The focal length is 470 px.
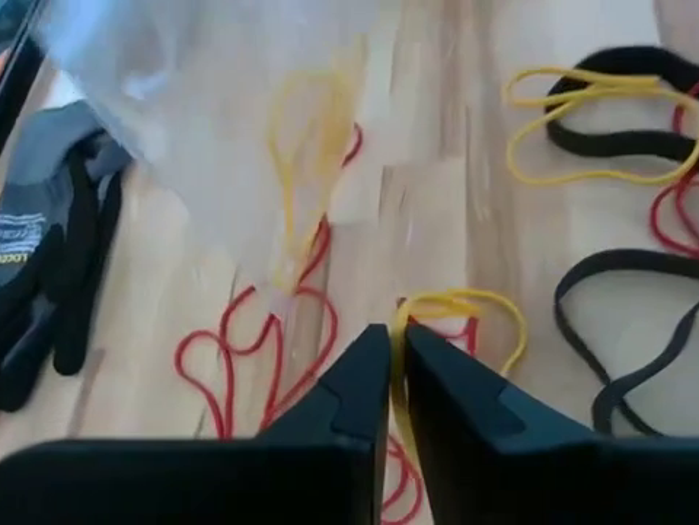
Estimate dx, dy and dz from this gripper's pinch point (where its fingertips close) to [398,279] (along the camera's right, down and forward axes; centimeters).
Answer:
(1.1, -1.2, 11.3)

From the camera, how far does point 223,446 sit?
0.034 m

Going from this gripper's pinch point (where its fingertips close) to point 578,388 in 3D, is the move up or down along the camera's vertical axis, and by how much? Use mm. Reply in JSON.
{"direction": "down", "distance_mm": 27}

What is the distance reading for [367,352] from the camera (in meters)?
0.087

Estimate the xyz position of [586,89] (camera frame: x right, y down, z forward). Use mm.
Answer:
(109, -79, 214)

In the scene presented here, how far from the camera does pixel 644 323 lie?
0.571 ft

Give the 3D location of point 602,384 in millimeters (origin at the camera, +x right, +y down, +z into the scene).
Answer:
(94, 45, 172)

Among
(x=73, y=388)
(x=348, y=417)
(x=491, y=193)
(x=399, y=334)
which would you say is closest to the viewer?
(x=348, y=417)

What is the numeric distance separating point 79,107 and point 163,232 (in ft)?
0.455

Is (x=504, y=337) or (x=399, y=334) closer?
(x=399, y=334)

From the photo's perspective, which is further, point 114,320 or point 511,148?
point 114,320

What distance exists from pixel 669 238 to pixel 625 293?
0.091ft

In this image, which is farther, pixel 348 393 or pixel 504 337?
pixel 504 337

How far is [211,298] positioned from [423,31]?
198 millimetres

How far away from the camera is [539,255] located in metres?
0.201

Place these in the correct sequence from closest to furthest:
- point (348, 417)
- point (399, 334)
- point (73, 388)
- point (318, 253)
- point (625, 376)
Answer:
point (348, 417) < point (399, 334) < point (625, 376) < point (318, 253) < point (73, 388)

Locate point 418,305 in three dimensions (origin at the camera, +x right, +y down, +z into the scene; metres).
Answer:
(0.031, 0.019, 0.212)

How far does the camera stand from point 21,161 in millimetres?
349

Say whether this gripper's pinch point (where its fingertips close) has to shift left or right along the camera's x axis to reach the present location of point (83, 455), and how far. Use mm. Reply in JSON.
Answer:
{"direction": "left", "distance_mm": 31}

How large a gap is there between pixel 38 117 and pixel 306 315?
28.6cm

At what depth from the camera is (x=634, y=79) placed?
207mm

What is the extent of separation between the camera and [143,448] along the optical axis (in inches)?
1.34

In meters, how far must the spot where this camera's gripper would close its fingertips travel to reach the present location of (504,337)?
0.099

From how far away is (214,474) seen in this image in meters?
0.034

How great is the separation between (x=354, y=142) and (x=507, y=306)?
0.127 m

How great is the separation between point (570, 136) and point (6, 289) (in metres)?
0.340

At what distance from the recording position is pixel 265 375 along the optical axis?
0.229 metres
